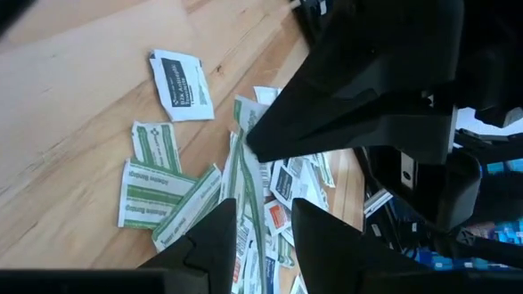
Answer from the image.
For a loop over y counting up from 0 in top-left-origin pixel coordinates, which is reached first, the green-and-white packet at pixel (155,187) or the green-striped packet at pixel (153,134)? The green-striped packet
Which way does the green-striped packet at pixel (153,134) travel if it's shoved outward, away from the photo's middle, right or left? Left
